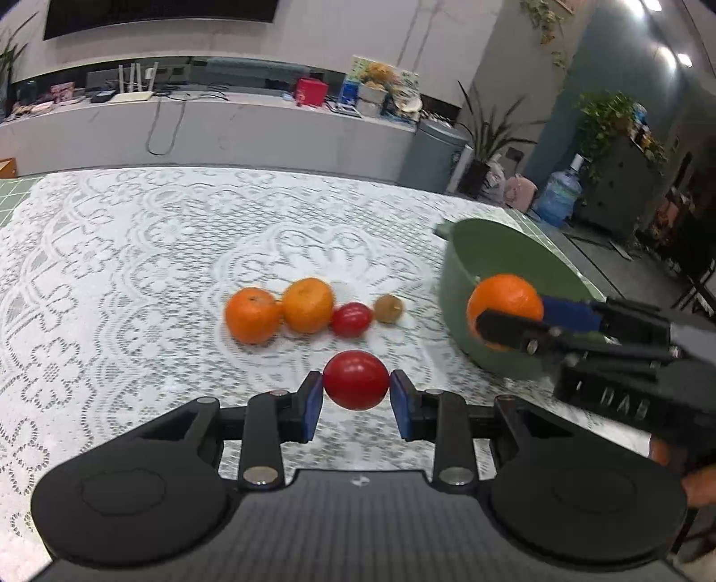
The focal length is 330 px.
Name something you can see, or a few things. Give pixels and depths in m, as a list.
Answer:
- tomato (356, 379): 0.148 m

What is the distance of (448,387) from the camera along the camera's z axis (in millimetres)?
276

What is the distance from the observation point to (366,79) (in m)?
1.464

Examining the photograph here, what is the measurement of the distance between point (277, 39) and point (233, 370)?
1.669m

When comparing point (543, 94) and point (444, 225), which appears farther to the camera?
point (543, 94)

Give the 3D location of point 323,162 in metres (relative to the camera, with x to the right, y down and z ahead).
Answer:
(-0.177, -0.667, 1.532)

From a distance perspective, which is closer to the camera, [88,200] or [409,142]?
[88,200]

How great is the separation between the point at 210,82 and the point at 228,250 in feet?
5.123

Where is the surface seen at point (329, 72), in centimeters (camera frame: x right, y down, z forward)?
(-15.7, -118.5, 145.1)

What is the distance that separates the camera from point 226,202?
0.392 meters

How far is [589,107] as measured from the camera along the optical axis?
177.7 centimetres

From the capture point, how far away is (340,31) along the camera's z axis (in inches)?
49.94

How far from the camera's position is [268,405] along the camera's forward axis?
97 mm

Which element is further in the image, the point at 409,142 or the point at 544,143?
the point at 544,143

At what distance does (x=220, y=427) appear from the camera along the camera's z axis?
9.0 cm

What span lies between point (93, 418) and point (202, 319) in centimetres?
12.4

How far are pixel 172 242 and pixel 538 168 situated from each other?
2.679m

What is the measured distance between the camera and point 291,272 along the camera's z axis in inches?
12.94
